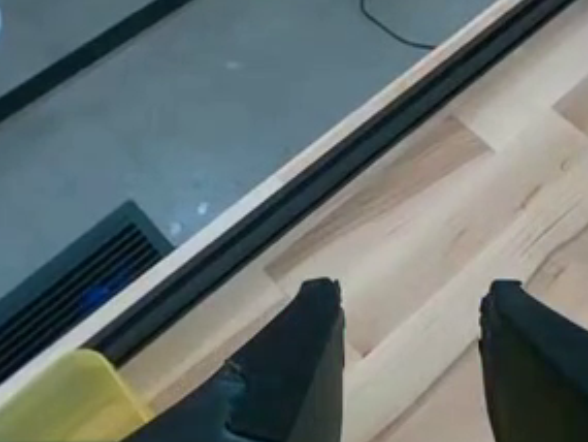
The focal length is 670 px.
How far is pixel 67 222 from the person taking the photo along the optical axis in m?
1.487

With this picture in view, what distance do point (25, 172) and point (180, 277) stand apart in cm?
125.9

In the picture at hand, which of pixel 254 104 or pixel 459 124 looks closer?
pixel 459 124

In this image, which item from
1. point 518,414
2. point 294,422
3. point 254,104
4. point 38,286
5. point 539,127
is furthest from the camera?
point 254,104

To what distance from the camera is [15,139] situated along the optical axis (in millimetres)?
1609

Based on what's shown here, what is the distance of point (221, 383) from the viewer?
7.2cm

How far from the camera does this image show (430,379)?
1.285 ft

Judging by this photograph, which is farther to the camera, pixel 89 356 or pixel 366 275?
pixel 366 275

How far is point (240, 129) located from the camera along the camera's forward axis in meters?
1.520

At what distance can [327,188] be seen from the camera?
1.479 ft

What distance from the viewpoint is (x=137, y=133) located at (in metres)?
1.559

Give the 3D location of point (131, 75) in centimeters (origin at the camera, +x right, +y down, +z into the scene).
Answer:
(-39.0, -35.2, 163.6)

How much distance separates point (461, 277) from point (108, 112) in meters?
1.334

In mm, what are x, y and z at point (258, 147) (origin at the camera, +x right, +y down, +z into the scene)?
(-75, -163, 1490)

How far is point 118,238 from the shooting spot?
824mm

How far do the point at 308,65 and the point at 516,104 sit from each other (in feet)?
3.766

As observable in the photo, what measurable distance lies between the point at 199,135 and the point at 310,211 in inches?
43.98

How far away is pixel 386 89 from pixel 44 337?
525mm

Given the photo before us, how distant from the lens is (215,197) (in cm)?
145.6

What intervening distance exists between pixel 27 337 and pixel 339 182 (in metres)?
0.506

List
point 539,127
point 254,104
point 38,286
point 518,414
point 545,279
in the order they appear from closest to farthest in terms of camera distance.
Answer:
point 518,414
point 545,279
point 539,127
point 38,286
point 254,104

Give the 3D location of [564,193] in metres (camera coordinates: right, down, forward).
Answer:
(0.179, -0.018, 0.428)
